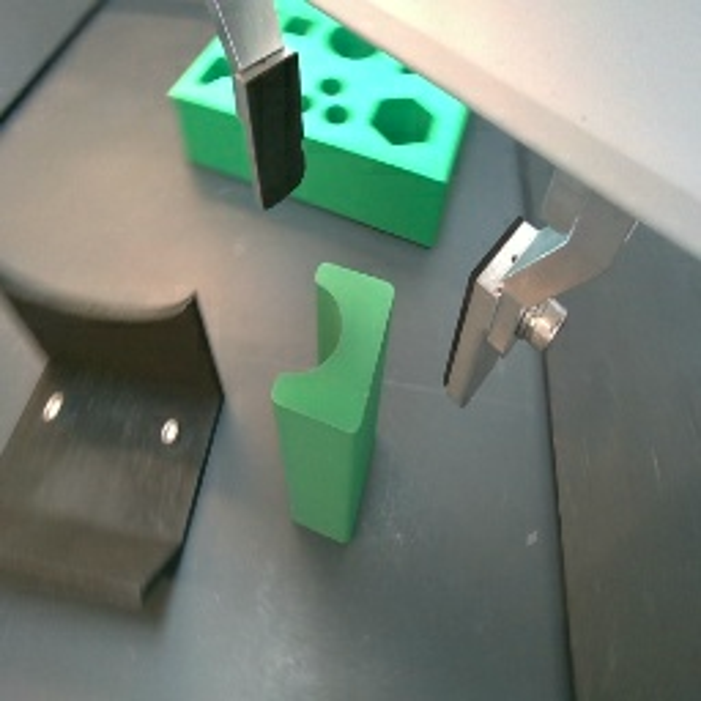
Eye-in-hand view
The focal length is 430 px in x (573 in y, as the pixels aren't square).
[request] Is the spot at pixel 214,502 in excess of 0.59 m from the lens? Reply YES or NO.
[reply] NO
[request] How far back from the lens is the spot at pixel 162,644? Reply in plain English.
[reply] In camera coordinates, the spot at pixel 162,644 has a depth of 0.214 m.
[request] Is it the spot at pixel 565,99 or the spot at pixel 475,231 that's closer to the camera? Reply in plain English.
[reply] Of the spot at pixel 565,99 and the spot at pixel 475,231, the lower depth value goes to the spot at pixel 565,99.
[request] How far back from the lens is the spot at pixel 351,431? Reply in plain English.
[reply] Relative to the camera, the spot at pixel 351,431 sits at a depth of 0.157 m.
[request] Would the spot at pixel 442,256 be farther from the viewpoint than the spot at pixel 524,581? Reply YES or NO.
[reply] YES
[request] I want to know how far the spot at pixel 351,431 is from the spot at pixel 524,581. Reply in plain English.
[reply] In the real scene, the spot at pixel 351,431 and the spot at pixel 524,581 are separated by 0.141 m, point to point.
